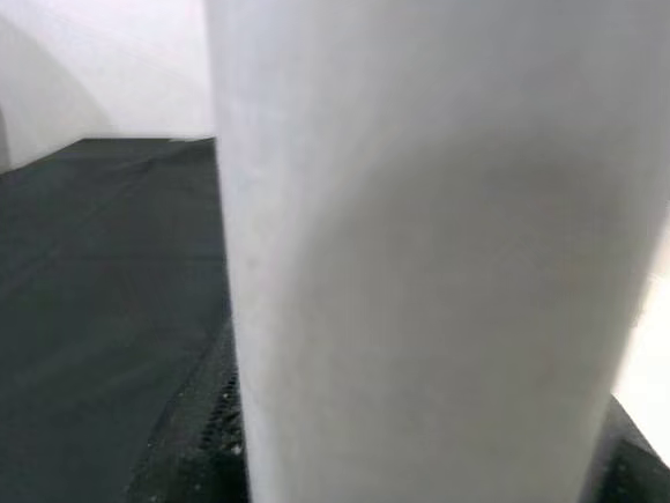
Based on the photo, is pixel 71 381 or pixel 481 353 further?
pixel 71 381

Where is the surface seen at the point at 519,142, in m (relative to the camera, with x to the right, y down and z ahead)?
(0.019, -0.011, 0.048)

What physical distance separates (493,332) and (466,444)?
17mm

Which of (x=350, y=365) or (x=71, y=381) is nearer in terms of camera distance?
(x=350, y=365)

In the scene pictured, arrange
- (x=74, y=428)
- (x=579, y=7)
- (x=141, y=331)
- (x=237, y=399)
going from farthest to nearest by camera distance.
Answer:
(x=141, y=331), (x=74, y=428), (x=237, y=399), (x=579, y=7)

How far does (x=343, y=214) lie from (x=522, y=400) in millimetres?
34

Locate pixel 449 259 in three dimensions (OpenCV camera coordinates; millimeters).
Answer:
(13, 1, 53)

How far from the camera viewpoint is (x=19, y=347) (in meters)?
0.252

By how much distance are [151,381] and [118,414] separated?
0.023m

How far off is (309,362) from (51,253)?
351 millimetres

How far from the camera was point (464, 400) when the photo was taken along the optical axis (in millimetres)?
60

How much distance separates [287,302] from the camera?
61 millimetres

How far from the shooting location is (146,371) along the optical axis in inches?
9.41

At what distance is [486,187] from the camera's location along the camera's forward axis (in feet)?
0.162

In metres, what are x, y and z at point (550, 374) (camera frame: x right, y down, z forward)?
(0.028, 0.016, 0.061)

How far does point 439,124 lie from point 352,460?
0.045m

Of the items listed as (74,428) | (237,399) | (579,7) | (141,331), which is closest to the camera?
(579,7)

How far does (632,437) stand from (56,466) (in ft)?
0.684

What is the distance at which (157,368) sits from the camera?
0.241 m

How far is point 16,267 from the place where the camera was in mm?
325

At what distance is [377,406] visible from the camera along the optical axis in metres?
0.060

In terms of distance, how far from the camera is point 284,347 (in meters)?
0.063
